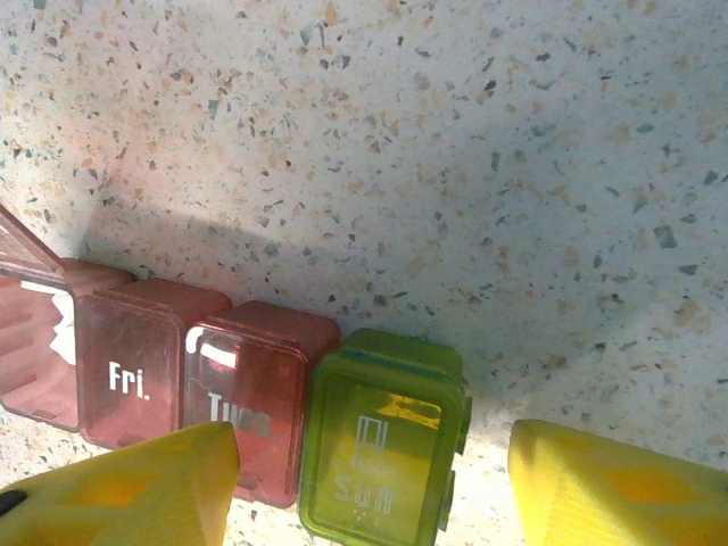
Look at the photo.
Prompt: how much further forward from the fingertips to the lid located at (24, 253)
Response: Approximately 1.7 cm.

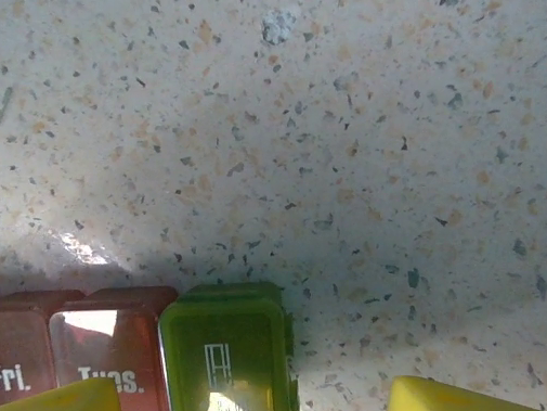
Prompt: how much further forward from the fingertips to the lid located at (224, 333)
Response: Approximately 0.8 cm.

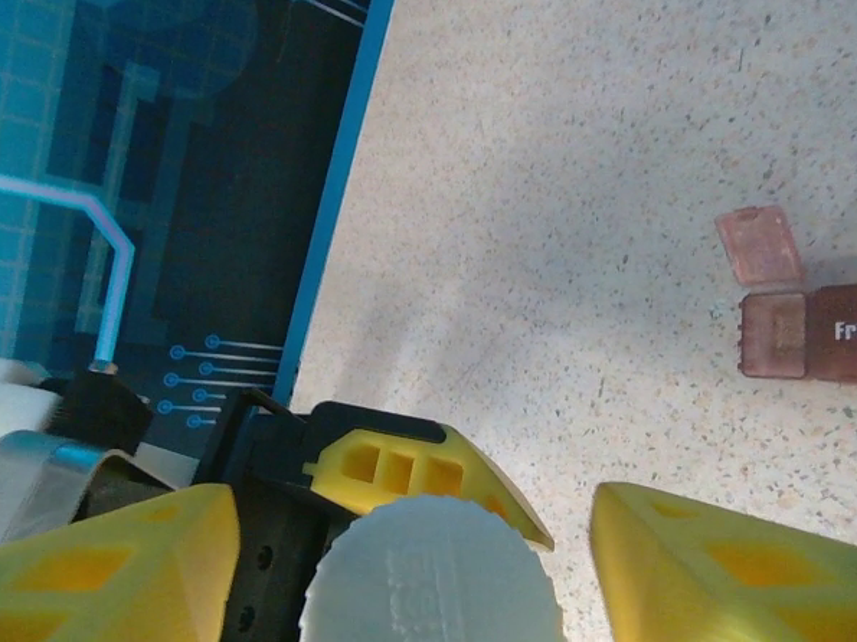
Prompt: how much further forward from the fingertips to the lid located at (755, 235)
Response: Approximately 16.0 cm.

